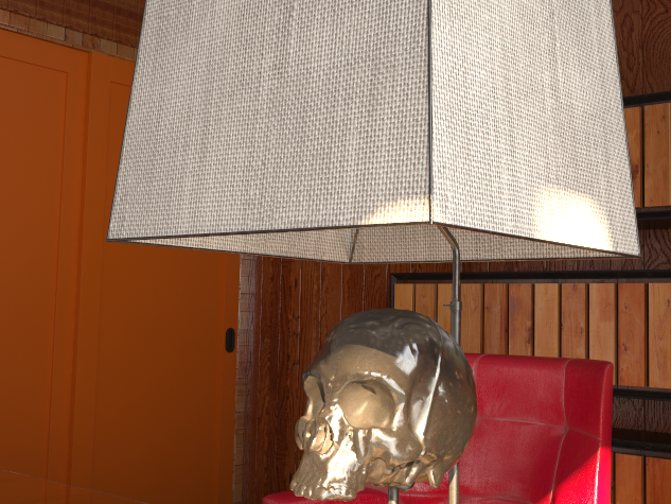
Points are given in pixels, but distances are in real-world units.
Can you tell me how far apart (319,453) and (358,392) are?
6cm

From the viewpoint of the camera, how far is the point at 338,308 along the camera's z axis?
401 centimetres

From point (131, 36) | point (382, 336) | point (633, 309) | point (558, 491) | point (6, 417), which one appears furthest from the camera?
point (131, 36)

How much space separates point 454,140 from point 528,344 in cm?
258

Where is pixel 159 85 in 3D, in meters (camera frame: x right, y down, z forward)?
(-0.14, -0.13, 0.75)

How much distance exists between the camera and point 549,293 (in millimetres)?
3045

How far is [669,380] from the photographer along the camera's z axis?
2.78m

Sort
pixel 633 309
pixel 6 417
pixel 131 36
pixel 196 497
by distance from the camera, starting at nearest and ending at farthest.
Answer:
pixel 633 309
pixel 6 417
pixel 131 36
pixel 196 497

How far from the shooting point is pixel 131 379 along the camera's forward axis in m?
3.86

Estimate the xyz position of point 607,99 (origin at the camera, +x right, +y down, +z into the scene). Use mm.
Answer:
(227, -127, 784)

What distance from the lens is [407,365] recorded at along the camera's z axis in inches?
28.9

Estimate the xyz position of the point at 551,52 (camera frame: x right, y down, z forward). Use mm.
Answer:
(164, -151, 711)

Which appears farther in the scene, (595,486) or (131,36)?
(131,36)

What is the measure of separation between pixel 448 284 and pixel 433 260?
2.38 m

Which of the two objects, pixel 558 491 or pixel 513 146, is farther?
pixel 558 491

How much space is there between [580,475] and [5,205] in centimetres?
237

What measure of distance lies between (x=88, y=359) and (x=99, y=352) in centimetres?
6

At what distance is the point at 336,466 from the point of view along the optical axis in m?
0.71

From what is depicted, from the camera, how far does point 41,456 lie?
3558 mm

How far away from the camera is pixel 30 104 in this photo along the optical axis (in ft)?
11.6

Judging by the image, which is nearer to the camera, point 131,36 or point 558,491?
point 558,491

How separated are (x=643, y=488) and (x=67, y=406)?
83.3 inches

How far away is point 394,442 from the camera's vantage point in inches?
28.0
